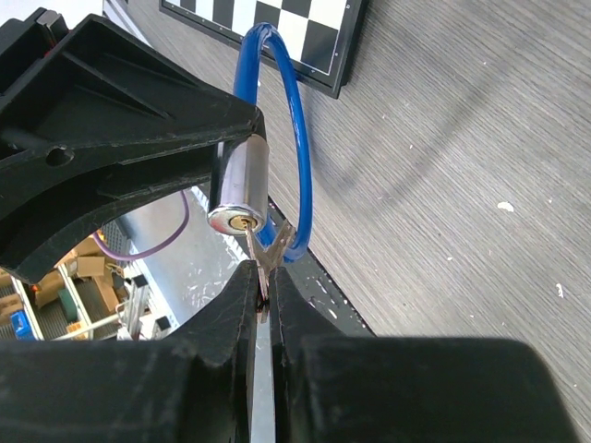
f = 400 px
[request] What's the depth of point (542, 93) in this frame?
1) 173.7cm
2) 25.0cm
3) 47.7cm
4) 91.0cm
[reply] 2
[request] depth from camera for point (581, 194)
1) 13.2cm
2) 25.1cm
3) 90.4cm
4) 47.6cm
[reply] 2
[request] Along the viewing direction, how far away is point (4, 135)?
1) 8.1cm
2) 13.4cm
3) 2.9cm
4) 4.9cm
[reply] 2
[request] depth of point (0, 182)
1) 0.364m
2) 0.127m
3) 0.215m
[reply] 2
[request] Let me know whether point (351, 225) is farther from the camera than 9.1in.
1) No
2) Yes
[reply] 2
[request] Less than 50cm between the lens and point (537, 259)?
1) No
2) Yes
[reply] 2
